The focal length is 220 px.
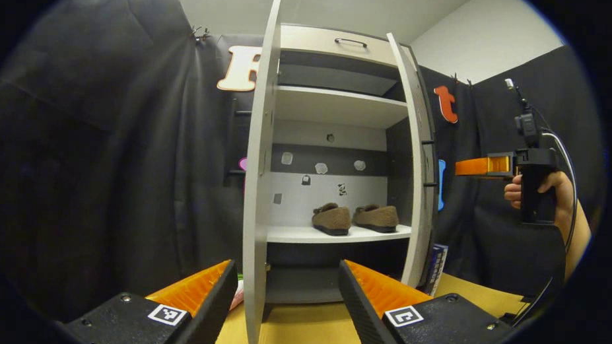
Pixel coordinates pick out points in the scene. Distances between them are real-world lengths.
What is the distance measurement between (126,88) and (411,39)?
7.992 feet

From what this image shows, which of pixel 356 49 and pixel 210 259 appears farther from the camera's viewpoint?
pixel 210 259

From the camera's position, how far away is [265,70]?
0.264m

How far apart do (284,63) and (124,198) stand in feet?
2.320

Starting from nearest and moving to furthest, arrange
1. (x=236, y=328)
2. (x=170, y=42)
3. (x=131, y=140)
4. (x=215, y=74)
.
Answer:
(x=236, y=328), (x=131, y=140), (x=170, y=42), (x=215, y=74)

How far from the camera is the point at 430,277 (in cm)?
43.8

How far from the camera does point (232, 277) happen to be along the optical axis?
13.0 centimetres

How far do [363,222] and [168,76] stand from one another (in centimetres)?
93.8

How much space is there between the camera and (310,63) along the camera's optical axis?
623 mm

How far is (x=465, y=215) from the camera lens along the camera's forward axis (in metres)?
0.671

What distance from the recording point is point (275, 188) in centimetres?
75.5

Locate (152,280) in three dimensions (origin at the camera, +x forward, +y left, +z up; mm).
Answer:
(479, 507, -423)

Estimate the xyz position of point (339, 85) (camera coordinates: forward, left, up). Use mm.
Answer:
(762, -135, 385)

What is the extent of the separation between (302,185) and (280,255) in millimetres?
311

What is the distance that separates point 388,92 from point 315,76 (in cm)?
30.9

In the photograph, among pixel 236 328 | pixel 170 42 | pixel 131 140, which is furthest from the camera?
pixel 170 42

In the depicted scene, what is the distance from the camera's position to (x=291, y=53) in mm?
567

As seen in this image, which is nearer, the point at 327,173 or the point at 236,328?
the point at 236,328

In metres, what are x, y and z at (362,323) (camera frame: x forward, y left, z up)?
(0.079, -0.031, -0.088)

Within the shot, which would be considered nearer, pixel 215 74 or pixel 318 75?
pixel 318 75

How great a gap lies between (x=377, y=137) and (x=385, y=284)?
791 millimetres

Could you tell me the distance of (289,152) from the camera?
0.772 m

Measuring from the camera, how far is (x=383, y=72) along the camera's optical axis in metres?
0.637
